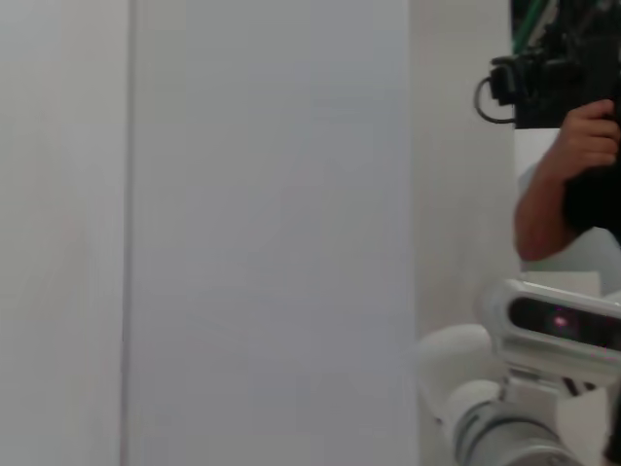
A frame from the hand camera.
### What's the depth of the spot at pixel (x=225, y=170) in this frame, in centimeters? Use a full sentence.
Along the camera's viewing axis, the spot at pixel (x=225, y=170) is 74.9 centimeters out.

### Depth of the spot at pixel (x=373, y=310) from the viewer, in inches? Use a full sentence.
The depth of the spot at pixel (x=373, y=310) is 29.2 inches.

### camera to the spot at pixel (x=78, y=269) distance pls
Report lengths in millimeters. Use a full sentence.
Relative to the camera, the spot at pixel (x=78, y=269) sits at a depth of 676 millimeters.

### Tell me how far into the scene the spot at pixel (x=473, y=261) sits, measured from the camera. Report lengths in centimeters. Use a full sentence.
The estimated depth of the spot at pixel (x=473, y=261) from the camera is 137.6 centimeters.

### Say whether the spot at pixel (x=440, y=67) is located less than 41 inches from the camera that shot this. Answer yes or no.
No.

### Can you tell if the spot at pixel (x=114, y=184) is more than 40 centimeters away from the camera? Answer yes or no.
Yes.

